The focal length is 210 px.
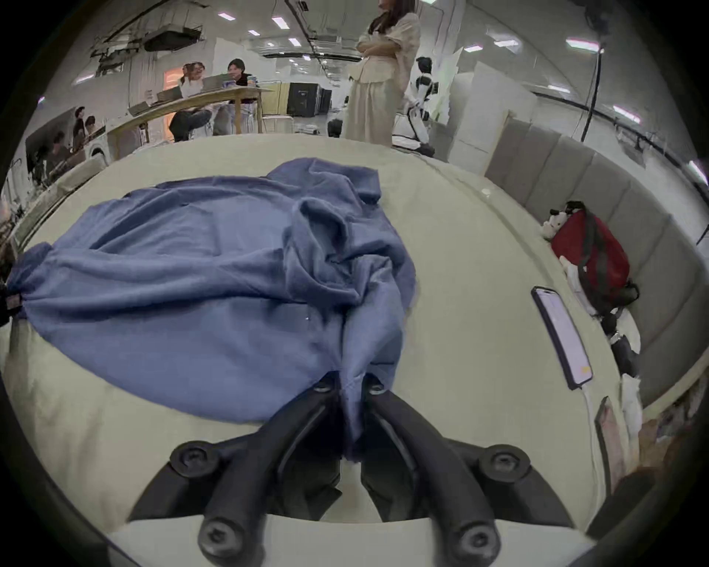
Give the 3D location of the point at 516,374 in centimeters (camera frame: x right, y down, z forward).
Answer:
(15.1, 8.4, 14.6)

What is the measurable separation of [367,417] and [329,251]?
5.19 inches

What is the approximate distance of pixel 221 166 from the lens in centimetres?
34.5

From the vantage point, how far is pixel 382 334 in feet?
0.407

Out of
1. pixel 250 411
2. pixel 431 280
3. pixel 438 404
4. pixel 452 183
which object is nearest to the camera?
pixel 250 411

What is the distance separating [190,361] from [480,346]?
229mm

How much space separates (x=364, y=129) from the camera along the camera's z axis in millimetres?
1116

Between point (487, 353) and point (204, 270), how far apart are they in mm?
250

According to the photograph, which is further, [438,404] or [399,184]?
[399,184]

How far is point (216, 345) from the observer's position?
118 millimetres

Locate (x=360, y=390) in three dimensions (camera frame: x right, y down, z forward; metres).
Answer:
(0.003, 0.049, 0.088)

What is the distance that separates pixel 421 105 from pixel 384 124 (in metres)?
1.626

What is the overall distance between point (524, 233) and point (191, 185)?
2.220 ft

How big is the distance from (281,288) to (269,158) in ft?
1.342

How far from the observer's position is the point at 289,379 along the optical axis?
4.33 inches

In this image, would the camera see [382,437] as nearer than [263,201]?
Yes

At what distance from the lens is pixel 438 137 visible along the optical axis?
255.5 centimetres

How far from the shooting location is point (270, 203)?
0.247 m

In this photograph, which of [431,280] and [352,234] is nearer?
[352,234]

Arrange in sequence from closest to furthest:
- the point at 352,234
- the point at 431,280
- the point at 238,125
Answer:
the point at 352,234
the point at 431,280
the point at 238,125

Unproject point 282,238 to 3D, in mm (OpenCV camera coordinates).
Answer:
(-65, -41, 179)

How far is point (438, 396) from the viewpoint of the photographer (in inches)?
5.01

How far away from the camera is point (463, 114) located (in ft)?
6.082
